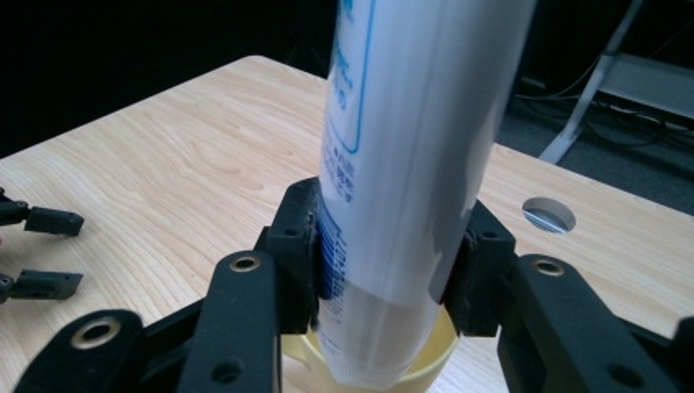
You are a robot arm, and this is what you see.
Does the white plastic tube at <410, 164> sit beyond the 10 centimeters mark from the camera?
No
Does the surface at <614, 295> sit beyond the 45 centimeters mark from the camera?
No
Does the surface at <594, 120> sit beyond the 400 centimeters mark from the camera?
No
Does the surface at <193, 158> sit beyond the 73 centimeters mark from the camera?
No
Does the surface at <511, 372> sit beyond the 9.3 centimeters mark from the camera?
No
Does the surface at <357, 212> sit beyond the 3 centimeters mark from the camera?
Yes
